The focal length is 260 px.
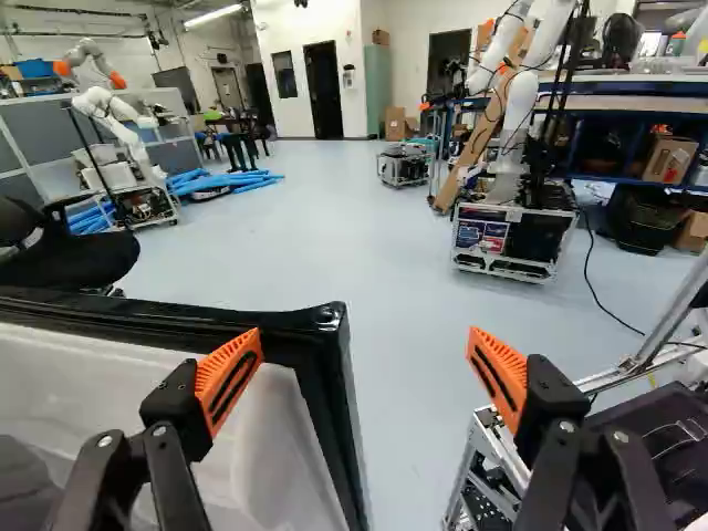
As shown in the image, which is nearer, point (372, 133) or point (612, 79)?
point (612, 79)

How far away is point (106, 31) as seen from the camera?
5.010 meters

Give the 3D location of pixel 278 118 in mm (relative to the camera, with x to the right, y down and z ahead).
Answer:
(-2359, -4337, 7220)

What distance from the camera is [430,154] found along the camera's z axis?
10.346 feet

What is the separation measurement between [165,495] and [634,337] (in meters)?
1.679

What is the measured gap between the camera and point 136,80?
567.1 cm

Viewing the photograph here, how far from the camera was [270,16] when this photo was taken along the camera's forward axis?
19.707 feet

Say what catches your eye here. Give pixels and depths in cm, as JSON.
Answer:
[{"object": "printed panel", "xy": [481, 235], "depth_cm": 145.8}]

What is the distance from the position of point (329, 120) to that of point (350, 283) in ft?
21.935

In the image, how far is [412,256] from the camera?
72.61 inches

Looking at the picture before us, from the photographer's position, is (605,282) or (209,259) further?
(209,259)

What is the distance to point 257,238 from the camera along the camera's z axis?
2237 mm

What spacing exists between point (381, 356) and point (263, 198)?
2.684 m

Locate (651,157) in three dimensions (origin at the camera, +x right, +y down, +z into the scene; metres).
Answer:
(1.826, -0.758, 1.615)

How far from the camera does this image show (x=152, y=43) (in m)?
5.650

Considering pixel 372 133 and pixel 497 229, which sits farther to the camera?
pixel 372 133

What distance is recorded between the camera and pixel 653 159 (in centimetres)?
160.3

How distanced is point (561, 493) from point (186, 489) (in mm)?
119
